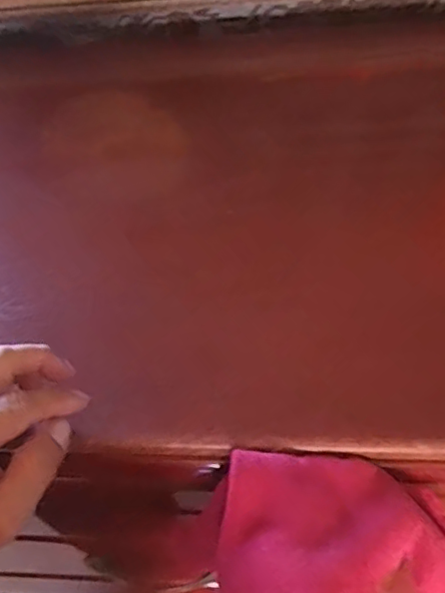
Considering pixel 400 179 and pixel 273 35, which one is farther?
pixel 400 179

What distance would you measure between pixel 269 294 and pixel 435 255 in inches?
13.60

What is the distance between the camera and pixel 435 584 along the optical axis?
32.2cm

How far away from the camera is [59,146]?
3.117 feet

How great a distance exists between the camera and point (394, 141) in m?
1.076

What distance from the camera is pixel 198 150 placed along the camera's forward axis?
1.041 m

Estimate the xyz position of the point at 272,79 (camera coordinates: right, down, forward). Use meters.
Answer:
(0.076, -0.349, 0.935)

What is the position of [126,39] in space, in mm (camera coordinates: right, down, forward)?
(-153, -400, 880)

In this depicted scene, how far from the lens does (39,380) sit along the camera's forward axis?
0.294m

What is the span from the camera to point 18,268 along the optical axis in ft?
3.911

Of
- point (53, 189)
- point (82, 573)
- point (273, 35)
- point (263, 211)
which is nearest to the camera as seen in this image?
point (82, 573)

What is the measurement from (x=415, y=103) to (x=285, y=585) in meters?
0.921

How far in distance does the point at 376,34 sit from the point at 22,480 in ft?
2.836

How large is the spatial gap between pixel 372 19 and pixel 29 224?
699 mm

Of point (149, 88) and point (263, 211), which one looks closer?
point (149, 88)

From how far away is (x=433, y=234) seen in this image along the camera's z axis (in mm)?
1210

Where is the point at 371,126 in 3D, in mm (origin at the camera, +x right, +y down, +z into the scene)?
(258, -301, 1049)

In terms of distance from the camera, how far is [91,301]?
51.19 inches

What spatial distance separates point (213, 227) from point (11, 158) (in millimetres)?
432

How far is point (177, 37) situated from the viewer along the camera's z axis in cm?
88.3

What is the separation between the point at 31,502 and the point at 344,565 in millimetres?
149

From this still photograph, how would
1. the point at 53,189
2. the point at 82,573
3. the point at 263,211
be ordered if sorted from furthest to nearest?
1. the point at 263,211
2. the point at 53,189
3. the point at 82,573

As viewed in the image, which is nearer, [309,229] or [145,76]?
[145,76]
